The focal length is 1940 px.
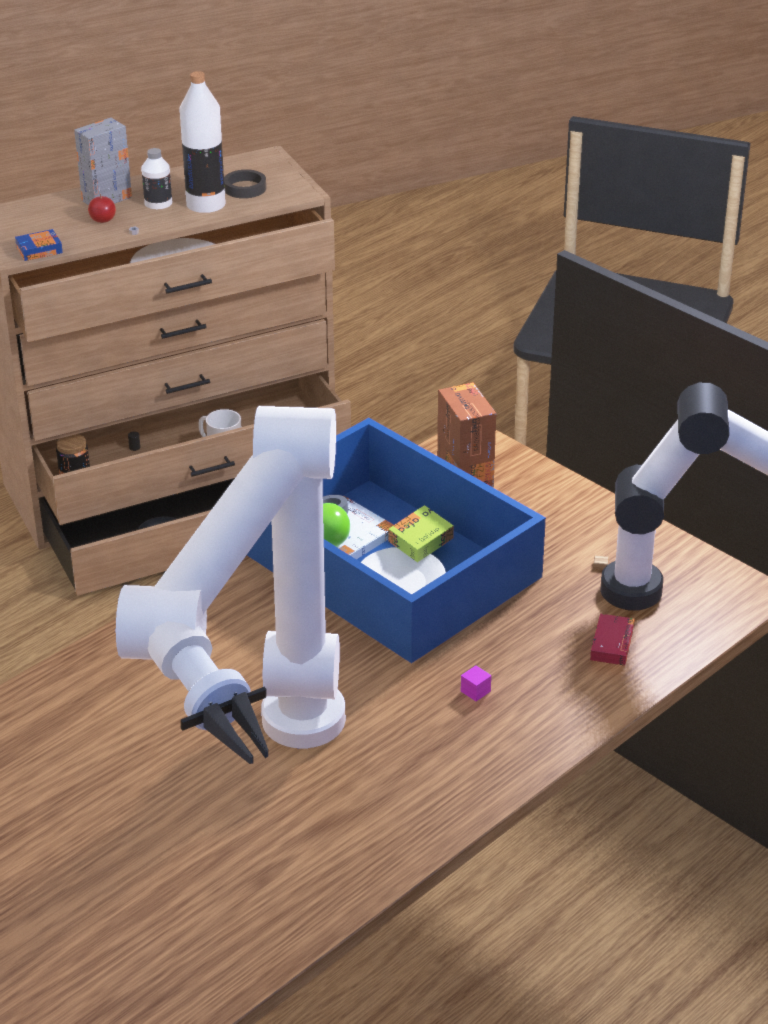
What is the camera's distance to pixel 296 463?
8.348 feet

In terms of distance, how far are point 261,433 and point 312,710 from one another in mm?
468

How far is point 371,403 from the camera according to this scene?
5073mm

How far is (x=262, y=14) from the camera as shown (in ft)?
18.021

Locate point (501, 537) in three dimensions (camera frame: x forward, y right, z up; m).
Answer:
(3.134, 0.190, -0.041)

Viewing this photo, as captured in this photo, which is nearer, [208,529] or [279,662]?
[208,529]

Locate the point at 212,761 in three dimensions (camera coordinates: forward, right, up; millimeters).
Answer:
(2785, -247, -359)

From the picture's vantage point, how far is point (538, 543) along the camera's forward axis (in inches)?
120.87

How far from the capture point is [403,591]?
2.905 meters

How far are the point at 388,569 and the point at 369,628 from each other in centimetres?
16.1

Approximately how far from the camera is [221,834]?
8.757ft

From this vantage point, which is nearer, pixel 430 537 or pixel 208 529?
pixel 208 529

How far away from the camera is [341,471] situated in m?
3.268

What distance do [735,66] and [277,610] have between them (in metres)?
4.163

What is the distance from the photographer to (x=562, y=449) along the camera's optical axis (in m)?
3.724

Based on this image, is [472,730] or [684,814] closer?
[472,730]

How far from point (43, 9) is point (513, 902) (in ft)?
9.302
